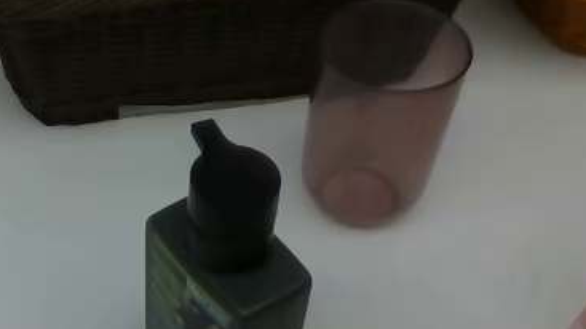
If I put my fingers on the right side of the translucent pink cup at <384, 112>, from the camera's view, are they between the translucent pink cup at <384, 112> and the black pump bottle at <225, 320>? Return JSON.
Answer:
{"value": "no"}
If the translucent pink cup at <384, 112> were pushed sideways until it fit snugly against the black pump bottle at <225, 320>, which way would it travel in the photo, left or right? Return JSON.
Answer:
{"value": "left"}
